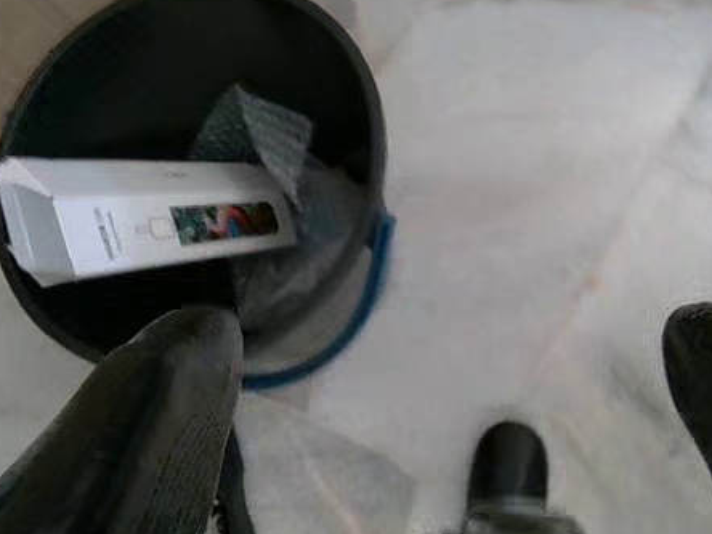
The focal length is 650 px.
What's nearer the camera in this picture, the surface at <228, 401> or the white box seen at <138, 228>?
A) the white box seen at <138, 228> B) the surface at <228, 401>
B) the surface at <228, 401>
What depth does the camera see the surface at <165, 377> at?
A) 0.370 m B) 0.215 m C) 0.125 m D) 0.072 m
D) 0.072 m
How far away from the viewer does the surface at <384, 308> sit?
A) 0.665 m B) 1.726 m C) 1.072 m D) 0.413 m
A) 0.665 m
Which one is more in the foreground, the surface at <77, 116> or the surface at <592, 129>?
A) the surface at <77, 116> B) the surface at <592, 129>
A) the surface at <77, 116>
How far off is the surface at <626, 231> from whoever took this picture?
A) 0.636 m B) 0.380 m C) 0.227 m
A) 0.636 m
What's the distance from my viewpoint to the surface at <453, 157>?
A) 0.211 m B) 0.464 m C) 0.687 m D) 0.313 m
C) 0.687 m
